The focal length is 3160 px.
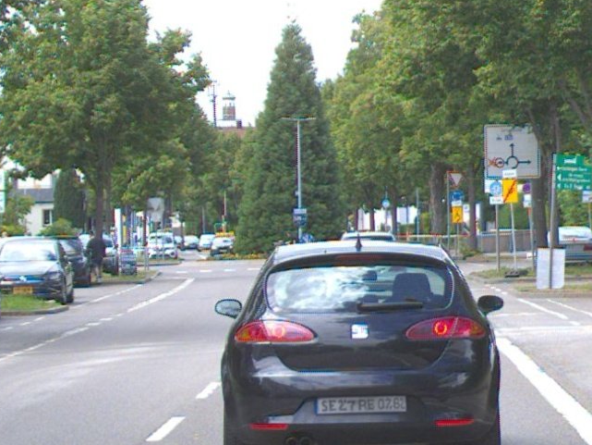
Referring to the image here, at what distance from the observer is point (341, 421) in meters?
18.3

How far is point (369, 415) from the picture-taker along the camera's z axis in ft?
60.7

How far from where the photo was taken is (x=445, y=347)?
18.6 m

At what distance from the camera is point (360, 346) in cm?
1858

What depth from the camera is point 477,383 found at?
61.1 feet

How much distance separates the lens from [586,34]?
6506cm
